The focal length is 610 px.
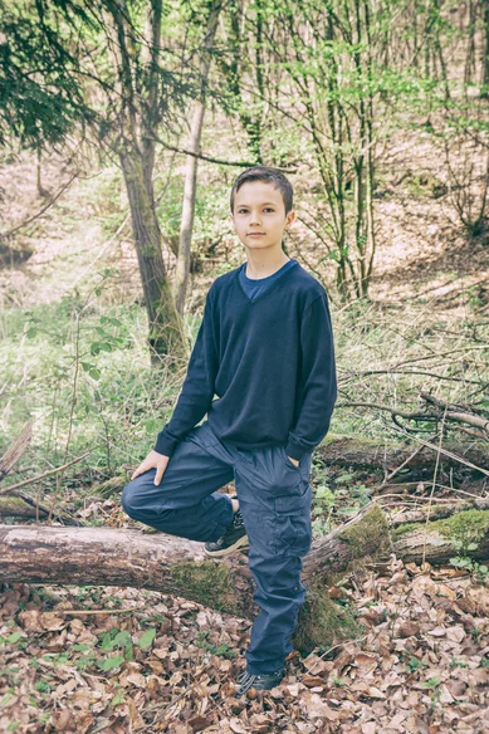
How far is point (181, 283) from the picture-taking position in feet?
26.5

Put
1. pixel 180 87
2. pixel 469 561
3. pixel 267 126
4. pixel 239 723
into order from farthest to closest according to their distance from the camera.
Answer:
pixel 267 126, pixel 180 87, pixel 469 561, pixel 239 723

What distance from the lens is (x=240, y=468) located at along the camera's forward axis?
8.90ft

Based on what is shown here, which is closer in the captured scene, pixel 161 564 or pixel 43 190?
pixel 161 564

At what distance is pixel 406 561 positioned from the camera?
3610mm

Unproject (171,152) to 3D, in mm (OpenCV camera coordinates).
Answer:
(-1252, -3681, 10525)

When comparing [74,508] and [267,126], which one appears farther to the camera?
[267,126]

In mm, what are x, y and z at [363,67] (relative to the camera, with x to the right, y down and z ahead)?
(1537, -3859, 7889)

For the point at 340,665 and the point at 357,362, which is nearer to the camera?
the point at 340,665

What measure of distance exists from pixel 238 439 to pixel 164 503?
1.54 ft

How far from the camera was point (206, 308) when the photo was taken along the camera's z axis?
9.21 ft

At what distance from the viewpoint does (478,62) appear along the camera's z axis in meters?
12.2

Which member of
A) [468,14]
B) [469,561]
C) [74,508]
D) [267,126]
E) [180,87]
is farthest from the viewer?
[468,14]

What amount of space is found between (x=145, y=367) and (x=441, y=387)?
3.23m

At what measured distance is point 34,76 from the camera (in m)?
4.63

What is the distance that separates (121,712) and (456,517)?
2139 millimetres

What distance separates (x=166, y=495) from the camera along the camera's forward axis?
2.80 metres

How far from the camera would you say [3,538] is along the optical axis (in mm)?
3005

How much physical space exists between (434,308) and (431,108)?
2950 mm

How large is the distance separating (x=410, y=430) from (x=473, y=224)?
7.69 m

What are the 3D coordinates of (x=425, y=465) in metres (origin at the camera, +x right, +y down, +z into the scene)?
(1.30, 0.71, 4.38)

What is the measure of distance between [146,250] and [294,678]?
16.0 feet

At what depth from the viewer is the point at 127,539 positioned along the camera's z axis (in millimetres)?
3106
